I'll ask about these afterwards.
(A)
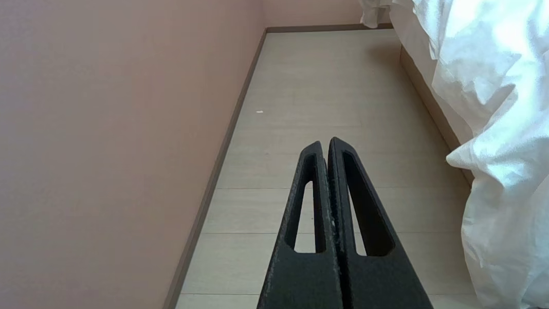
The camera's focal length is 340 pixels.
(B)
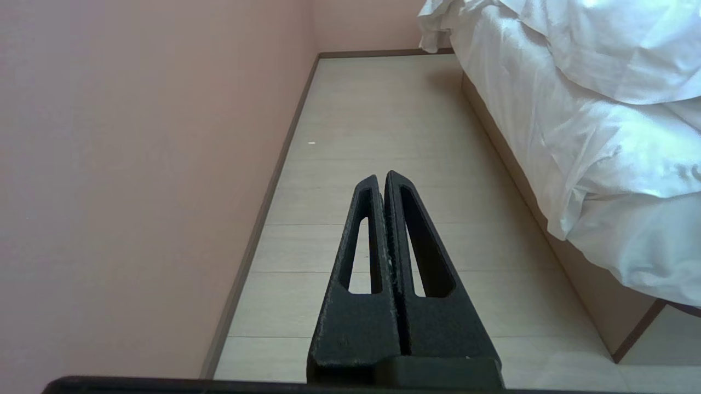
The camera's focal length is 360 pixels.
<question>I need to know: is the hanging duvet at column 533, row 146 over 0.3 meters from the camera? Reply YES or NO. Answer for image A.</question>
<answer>YES</answer>
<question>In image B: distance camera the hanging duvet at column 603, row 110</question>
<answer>0.519 meters</answer>
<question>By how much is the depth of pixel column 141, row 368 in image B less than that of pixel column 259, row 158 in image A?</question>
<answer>0.723 meters</answer>
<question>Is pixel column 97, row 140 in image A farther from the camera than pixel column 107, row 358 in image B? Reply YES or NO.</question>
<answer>YES</answer>
